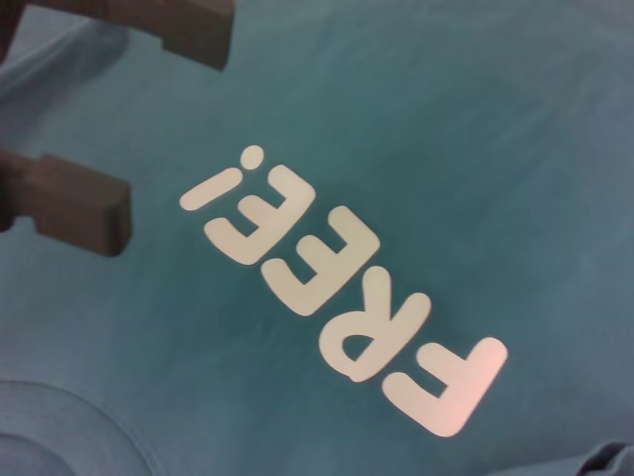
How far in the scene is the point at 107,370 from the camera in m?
0.270

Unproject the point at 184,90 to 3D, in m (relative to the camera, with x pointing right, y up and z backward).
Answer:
(-0.082, 0.089, -0.360)

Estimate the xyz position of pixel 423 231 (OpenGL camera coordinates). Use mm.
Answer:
(48, 4, -290)

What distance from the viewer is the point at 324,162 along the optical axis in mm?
319

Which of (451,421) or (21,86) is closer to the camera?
(451,421)

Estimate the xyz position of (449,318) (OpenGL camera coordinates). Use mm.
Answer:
(56, -34, -265)

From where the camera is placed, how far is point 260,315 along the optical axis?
277mm

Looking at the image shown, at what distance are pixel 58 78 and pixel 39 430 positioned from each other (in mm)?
219

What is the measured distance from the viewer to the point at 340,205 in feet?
0.995

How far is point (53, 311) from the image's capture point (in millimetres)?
289

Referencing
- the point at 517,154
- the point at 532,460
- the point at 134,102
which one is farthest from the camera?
the point at 134,102

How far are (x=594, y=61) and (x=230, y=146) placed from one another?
0.209 metres

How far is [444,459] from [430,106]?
18.6cm

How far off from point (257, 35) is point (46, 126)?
13.8 centimetres

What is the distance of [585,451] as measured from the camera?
231 millimetres

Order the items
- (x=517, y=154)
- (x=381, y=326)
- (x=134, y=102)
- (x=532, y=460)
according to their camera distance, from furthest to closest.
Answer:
(x=134, y=102) → (x=517, y=154) → (x=381, y=326) → (x=532, y=460)

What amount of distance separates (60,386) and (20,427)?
0.89 inches

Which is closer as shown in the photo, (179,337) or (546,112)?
(179,337)

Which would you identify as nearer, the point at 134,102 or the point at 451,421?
the point at 451,421

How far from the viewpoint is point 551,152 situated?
1.008 ft

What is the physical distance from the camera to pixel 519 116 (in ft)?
1.056

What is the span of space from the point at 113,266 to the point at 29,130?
0.380 feet

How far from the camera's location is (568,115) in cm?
31.9
